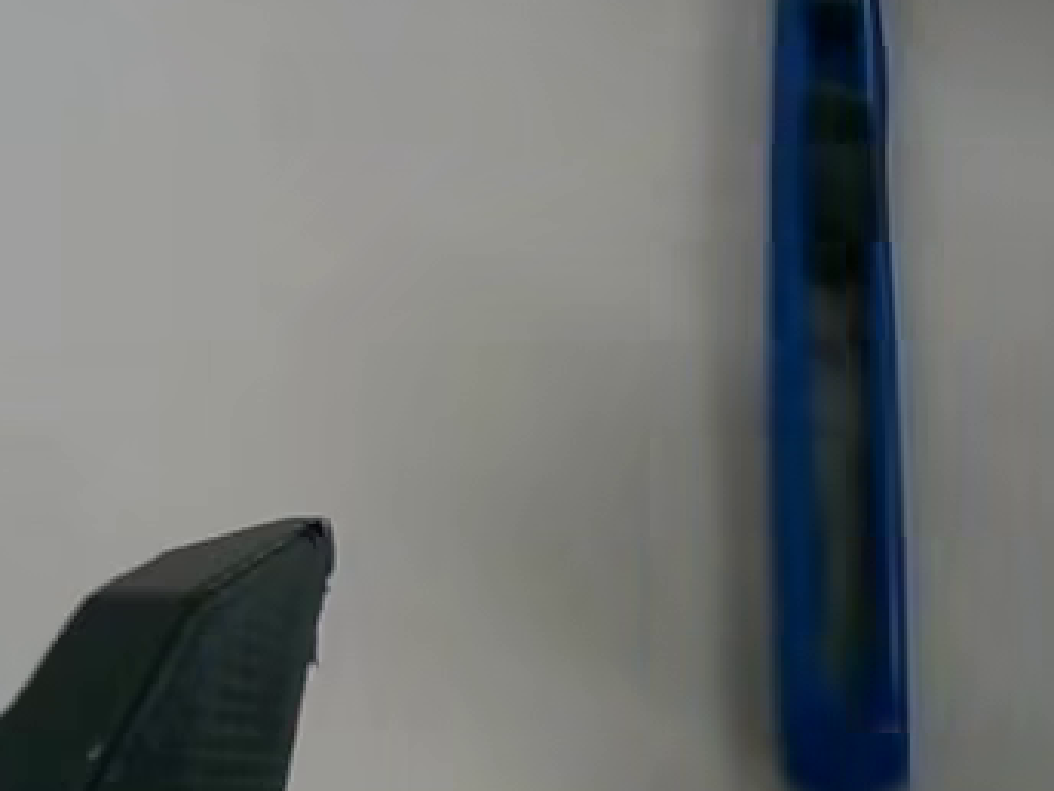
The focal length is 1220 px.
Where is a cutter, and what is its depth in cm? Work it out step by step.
Pixel: (837, 369)
Edge pixels: (768, 366), (896, 362)
Apparent span = sqrt((896 - 768)^2 + (366 - 362)^2) = 128 px
Real span ≈ 1.7 cm
Distance = focal length * real span / apparent span = 1220 * 1.7 / 128 = 16.2 cm
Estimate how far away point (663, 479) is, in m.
0.154
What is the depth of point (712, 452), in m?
0.156
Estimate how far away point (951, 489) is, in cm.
15.5
